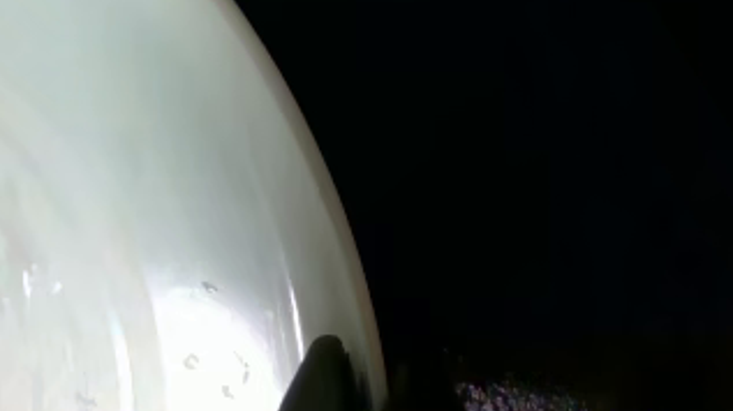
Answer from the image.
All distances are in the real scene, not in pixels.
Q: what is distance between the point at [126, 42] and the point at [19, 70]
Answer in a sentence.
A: The direct distance between the point at [126, 42] and the point at [19, 70] works out to 0.6 in.
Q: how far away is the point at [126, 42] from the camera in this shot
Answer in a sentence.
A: The estimated depth of the point at [126, 42] from the camera is 3.8 in.
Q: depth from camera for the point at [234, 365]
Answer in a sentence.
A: The camera's distance to the point at [234, 365] comes out to 4.2 in.
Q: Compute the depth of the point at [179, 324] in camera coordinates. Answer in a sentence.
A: From the lens, the point at [179, 324] is about 4.2 in away.
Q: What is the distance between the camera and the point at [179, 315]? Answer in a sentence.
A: From the viewpoint of this photo, the point at [179, 315] is 4.2 in away.
